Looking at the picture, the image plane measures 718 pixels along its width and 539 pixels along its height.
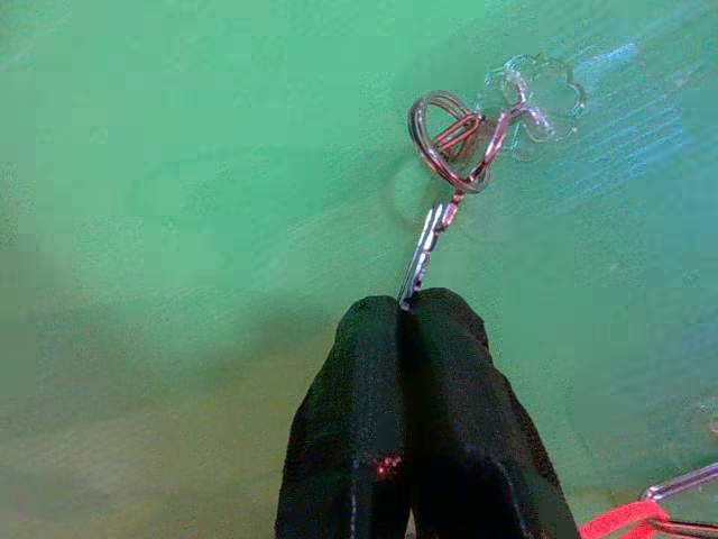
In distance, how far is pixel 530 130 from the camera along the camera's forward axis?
107 mm

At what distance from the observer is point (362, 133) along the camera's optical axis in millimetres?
119

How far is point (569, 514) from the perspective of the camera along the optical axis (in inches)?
2.29

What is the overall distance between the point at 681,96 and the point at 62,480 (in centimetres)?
20.4

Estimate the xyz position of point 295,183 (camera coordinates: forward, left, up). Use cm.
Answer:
(12.5, 1.8, 2.2)

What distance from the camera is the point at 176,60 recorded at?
138mm

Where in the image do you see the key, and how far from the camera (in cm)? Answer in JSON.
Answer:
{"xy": [425, 256], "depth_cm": 11.1}

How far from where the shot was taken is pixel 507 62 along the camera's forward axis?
0.109 meters

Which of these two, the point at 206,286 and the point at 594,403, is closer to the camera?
the point at 594,403

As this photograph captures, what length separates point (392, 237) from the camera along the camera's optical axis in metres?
0.115

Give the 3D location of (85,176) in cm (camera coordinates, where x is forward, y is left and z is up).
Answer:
(14.8, 9.0, 2.8)

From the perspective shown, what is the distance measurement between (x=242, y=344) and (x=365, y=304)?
47mm

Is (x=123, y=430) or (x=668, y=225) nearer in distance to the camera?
(x=668, y=225)

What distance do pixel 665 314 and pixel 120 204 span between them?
6.01 inches

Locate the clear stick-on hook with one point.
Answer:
[534,93]

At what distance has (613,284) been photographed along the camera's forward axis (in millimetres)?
102

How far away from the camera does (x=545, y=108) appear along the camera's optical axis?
0.106 metres
